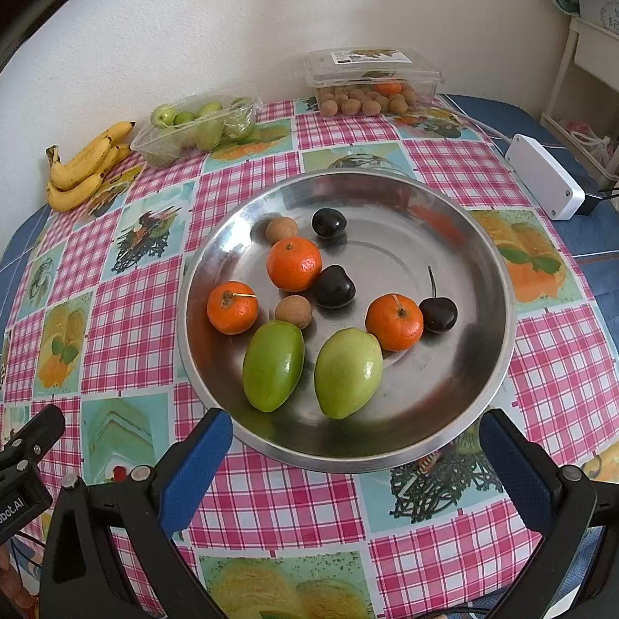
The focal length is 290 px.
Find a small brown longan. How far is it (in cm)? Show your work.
Pixel: (293, 311)
Edges: (278, 304), (313, 317)
Size in the image = √((313 − 278)² + (317 − 304)²) = 37 px
Real size ≈ 2.6 cm
Depth = focal length × real size / size in the image = 290 × 2.6 / 37 = 20.4 cm
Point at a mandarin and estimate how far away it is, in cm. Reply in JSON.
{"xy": [394, 321], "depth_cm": 17.8}
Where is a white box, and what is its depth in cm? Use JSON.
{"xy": [544, 175], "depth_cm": 24.8}
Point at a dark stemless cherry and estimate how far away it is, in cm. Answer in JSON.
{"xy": [333, 286], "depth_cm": 19.7}
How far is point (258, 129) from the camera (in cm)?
33.3
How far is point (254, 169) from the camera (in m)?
0.285
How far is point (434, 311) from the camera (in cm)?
19.2
